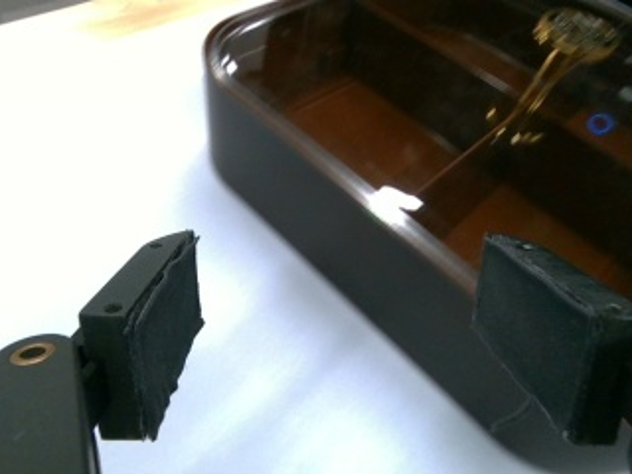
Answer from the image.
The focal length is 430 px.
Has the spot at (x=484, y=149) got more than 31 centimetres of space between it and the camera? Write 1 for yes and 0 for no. 0
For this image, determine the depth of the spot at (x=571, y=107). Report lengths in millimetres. 307 millimetres
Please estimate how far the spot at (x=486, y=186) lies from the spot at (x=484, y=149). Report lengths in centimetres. 4.4 centimetres
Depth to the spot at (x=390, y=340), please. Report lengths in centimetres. 19.0 centimetres
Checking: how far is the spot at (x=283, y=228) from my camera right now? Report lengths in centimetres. 20.5 centimetres
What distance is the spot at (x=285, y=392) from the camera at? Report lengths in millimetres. 172 millimetres
